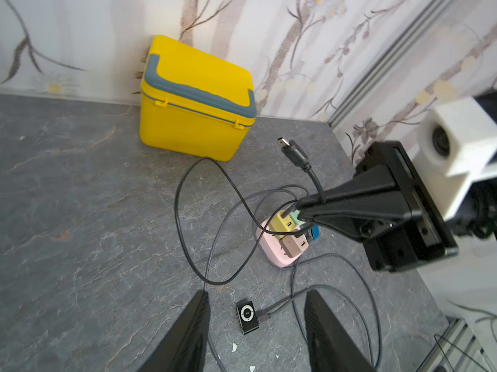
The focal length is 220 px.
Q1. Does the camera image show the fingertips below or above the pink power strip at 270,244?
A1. Below

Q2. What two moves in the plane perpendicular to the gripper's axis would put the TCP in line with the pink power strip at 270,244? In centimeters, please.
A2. Right: 3.2 cm, down: 22.8 cm

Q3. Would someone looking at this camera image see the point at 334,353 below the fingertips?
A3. Yes

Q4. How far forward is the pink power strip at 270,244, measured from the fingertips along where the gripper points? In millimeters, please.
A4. 279 mm

